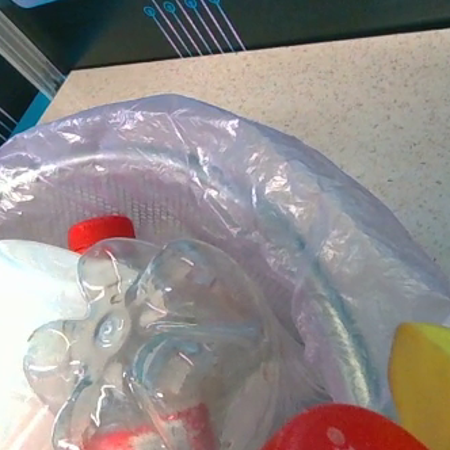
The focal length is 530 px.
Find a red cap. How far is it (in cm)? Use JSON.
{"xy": [90, 231], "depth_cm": 22.7}
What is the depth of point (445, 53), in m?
0.510
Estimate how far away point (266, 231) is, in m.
0.142
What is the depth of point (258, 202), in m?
0.144
